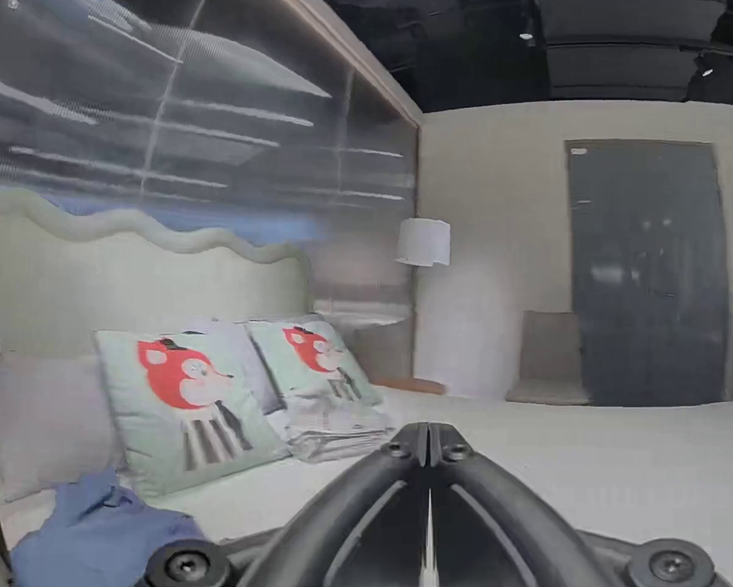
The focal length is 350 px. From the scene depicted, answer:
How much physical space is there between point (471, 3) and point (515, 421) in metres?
3.551

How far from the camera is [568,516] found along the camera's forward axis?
0.486m

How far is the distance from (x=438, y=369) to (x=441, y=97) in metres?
2.658

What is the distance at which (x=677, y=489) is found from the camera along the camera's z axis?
1.448 feet

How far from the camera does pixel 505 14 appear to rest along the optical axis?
2464mm

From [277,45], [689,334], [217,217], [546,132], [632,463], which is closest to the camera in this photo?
[632,463]

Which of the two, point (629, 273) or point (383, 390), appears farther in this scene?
point (629, 273)

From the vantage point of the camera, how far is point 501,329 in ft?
8.919

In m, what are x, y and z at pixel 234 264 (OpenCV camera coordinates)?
(-0.544, -0.113, 1.372)

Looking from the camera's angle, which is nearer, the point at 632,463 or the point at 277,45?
the point at 632,463

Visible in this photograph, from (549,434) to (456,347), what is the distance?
2.026 meters

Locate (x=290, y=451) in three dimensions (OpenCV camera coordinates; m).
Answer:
(-0.207, 0.400, 0.830)

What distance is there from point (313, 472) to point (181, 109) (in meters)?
1.333

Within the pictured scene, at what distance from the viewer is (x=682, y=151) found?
188.3 cm

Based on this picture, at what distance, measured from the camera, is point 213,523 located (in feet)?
1.689

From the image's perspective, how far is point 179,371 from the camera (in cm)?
75.1

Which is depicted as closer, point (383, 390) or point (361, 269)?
point (383, 390)

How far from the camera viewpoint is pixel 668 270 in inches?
78.89

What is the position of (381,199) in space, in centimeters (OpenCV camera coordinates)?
(10.6, -72.0, 259.2)

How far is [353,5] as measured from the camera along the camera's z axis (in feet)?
8.726

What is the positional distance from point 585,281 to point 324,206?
6.795ft

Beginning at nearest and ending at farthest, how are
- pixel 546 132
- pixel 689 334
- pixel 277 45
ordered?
pixel 277 45 → pixel 689 334 → pixel 546 132

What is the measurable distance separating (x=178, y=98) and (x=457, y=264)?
244.9 centimetres
